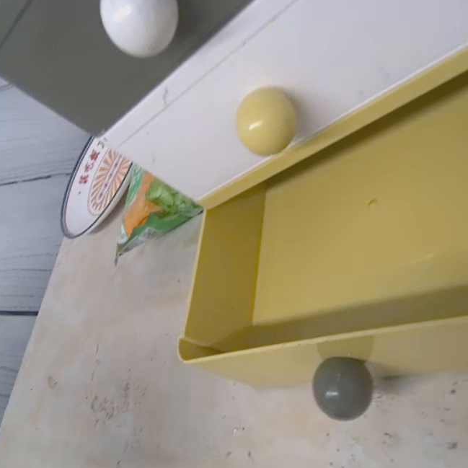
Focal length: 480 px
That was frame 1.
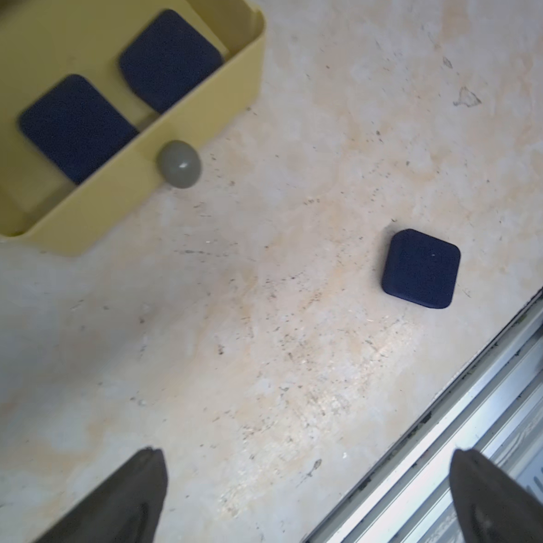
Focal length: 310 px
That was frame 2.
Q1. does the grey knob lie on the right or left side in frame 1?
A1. right

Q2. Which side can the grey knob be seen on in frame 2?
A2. left

